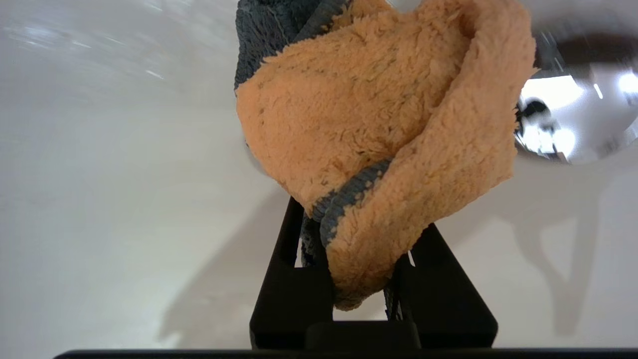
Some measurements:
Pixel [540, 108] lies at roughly 167 millimeters from the camera.
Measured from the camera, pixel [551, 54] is 159 millimeters away.
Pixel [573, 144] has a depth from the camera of 172 millimeters.
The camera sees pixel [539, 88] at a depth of 163 millimeters.
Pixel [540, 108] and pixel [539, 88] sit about 10 millimeters from each other.
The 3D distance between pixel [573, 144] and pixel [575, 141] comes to 2 millimeters.
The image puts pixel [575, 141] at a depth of 172 millimeters.
